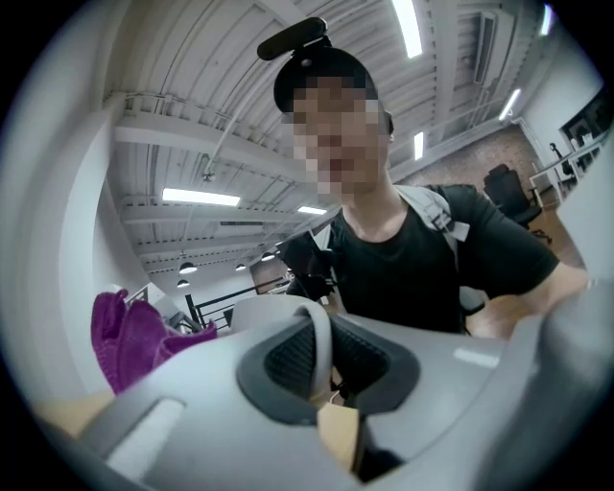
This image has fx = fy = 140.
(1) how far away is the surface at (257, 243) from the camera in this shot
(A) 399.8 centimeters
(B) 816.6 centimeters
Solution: (A) 399.8 centimeters
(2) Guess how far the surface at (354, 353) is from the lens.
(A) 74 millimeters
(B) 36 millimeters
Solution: (A) 74 millimeters
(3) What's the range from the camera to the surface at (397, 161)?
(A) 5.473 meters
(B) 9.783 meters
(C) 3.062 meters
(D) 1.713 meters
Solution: (C) 3.062 meters
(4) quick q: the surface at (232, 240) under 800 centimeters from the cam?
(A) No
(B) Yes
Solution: (B) Yes
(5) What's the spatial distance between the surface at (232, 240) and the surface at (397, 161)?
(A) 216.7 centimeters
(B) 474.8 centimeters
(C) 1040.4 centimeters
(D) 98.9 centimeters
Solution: (B) 474.8 centimeters
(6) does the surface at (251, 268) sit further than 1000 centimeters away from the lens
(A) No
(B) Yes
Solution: (A) No
